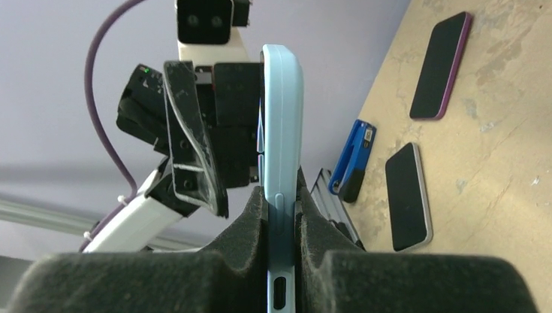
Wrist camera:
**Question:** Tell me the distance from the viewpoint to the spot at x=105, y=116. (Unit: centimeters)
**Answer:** 66.6 cm

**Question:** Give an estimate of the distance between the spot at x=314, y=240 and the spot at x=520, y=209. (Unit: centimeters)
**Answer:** 29.4 cm

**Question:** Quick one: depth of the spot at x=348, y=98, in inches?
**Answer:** 27.2 in

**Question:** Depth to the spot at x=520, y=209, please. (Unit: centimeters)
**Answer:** 28.6 cm

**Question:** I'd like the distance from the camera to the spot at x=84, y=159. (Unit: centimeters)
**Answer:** 70.1 cm

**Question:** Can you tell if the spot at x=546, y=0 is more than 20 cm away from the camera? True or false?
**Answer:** true

